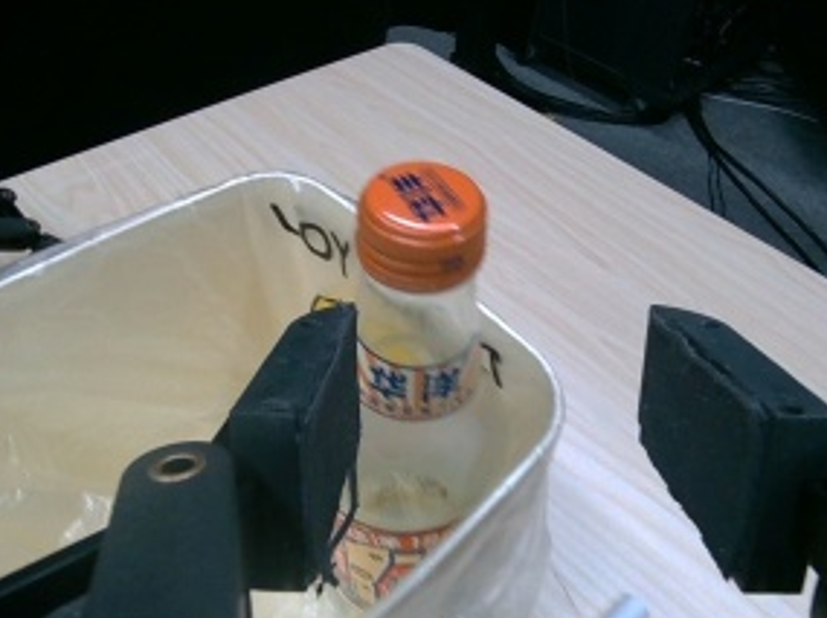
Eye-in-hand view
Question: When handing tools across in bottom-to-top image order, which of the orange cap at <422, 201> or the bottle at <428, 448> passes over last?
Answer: the orange cap

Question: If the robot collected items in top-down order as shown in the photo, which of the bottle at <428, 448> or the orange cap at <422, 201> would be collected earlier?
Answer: the orange cap

